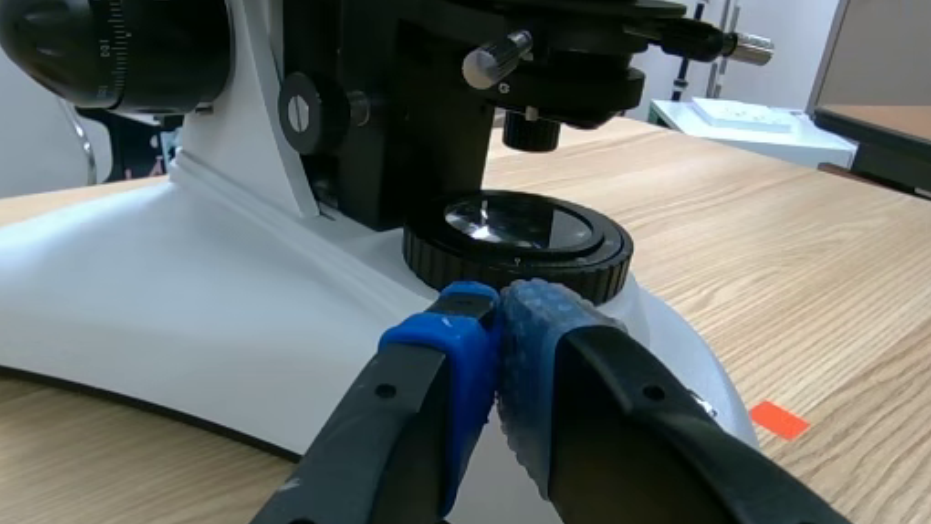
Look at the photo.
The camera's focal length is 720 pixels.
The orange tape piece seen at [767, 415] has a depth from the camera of 0.285 m.
